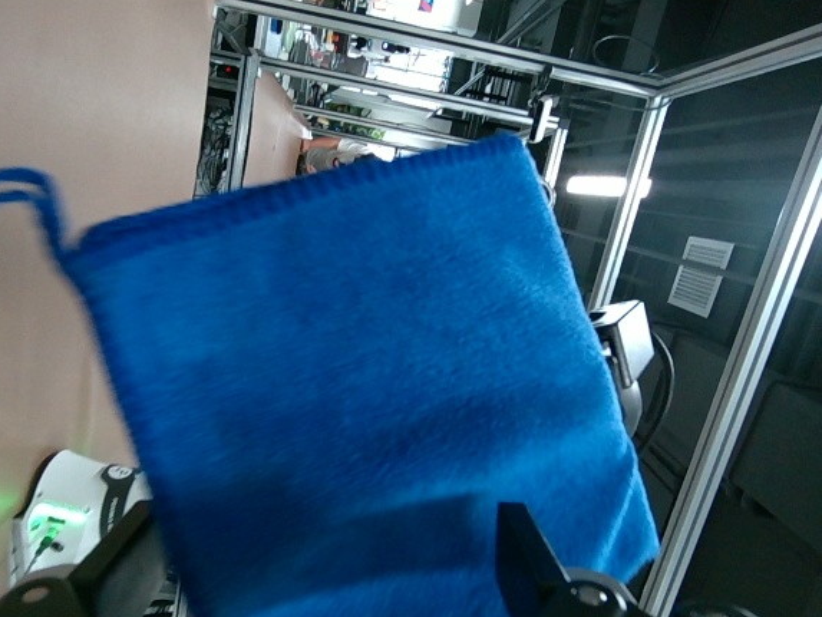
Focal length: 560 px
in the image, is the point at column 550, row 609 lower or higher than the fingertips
lower
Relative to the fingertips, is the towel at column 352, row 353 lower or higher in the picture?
higher
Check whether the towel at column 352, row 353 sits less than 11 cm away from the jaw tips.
yes
